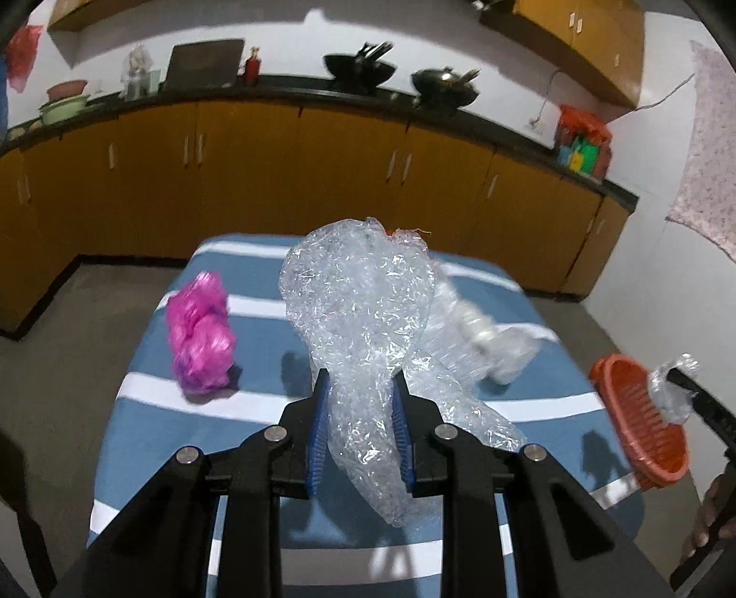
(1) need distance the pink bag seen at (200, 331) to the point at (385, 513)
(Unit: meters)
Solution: I'd say 0.183 m.
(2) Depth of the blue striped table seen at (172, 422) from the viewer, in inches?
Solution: About 7.3 in.
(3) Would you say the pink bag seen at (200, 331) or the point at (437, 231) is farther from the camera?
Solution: The point at (437, 231) is further away.
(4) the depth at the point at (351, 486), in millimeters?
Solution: Depth: 183 mm.
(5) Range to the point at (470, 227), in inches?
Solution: Somewhere near 47.0 in.
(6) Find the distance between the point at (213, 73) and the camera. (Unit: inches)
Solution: 38.5 in.
